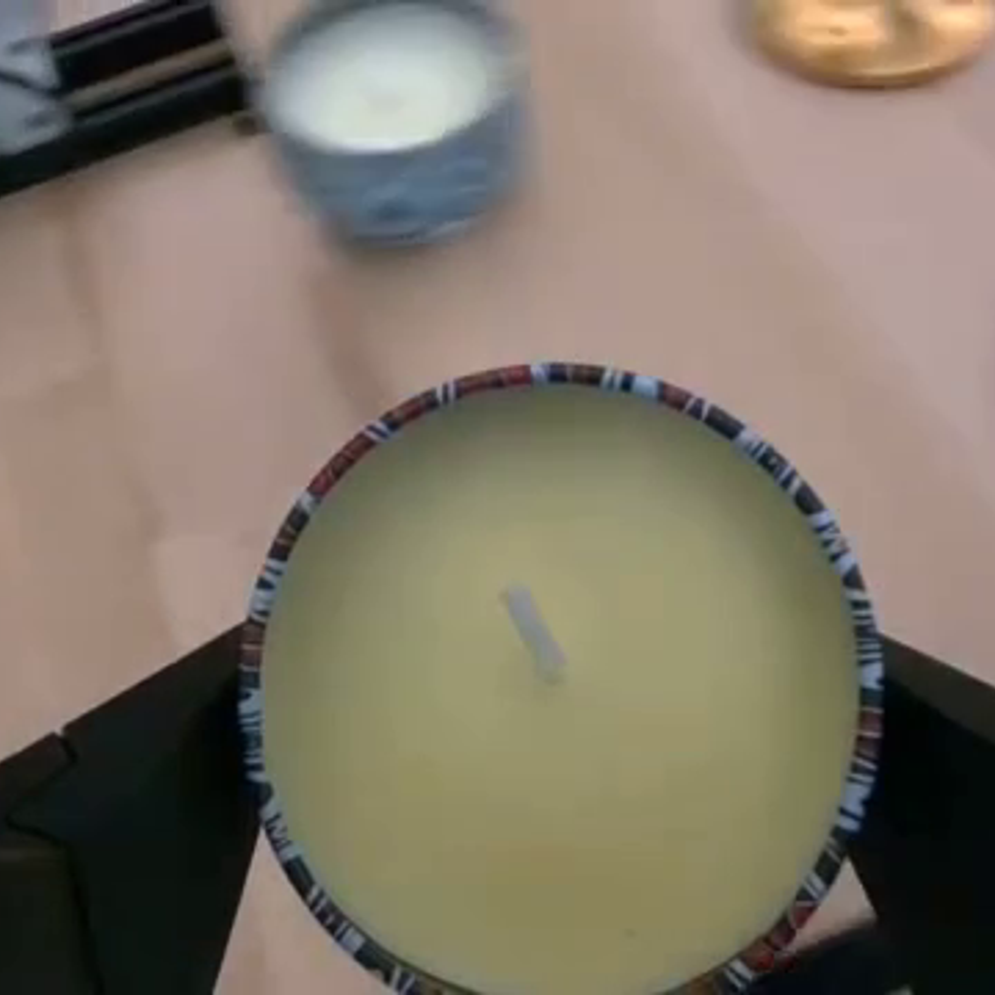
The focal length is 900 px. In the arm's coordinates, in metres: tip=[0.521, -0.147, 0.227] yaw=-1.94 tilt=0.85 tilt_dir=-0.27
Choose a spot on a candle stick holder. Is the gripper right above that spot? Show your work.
Candle stick holder: at (858, 42)
Where the gripper would land: (532, 657)
Offset right in the picture ≈ 0.090 m
Offset up in the picture ≈ 0.180 m
Picture right, in the arm's axes = (cos(yaw), sin(yaw)) = (cos(-1.94), sin(-1.94)) = (-0.361, -0.933)
Picture up, in the arm's axes = (-sin(yaw), cos(yaw)) = (0.933, -0.361)
Move = offset right × picture right + offset up × picture up = 0.090 × (-0.361, -0.933) + 0.180 × (0.933, -0.361) = (0.135, -0.149) m
New position = tip + move = (0.521, -0.147) + (0.135, -0.149) = (0.656, -0.296) m
Length of the move = √(0.135² + (-0.149)²) = 0.201 m
Lined up (within 0.02 m)? 0.201 ≥ 0.02, so no
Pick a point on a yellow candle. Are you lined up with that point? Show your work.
Yellow candle: at (556, 681)
Where the gripper would land: (532, 657)
Offset right in the picture ≈ 0.002 m
Offset up in the picture ≈ -0.010 m
Picture right, in the arm's axes = (cos(yaw), sin(yaw)) = (cos(-1.94), sin(-1.94)) = (-0.361, -0.933)
Picture up, in the arm's axes = (-sin(yaw), cos(yaw)) = (0.933, -0.361)
Move = offset right × picture right + offset up × picture up = 0.002 × (-0.361, -0.933) + (-0.010) × (0.933, -0.361) = (-0.010, 0.002) m
New position = tip + move = (0.521, -0.147) + (-0.010, 0.002) = (0.511, -0.145) m
Length of the move = √((-0.010)² + 0.002²) = 0.010 m
Lined up (within 0.02 m)? 0.010 < 0.02, so yes
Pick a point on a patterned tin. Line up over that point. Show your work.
Patterned tin: at (863, 764)
Where the gripper would land: (532, 657)
Offset right in the picture ≈ 0.028 m
Offset up in the picture ≈ -0.018 m
Picture right, in the arm's axes = (cos(yaw), sin(yaw)) = (cos(-1.94), sin(-1.94)) = (-0.361, -0.933)
Picture up, in the arm's axes = (-sin(yaw), cos(yaw)) = (0.933, -0.361)
Move = offset right × picture right + offset up × picture up = 0.028 × (-0.361, -0.933) + (-0.018) × (0.933, -0.361) = (-0.027, -0.020) m
New position = tip + move = (0.521, -0.147) + (-0.027, -0.020) = (0.494, -0.167) m
Length of the move = √((-0.027)² + (-0.020)²) = 0.034 m
Lined up to begin with (within 0.02 m)? 0.034 ≥ 0.02, so no
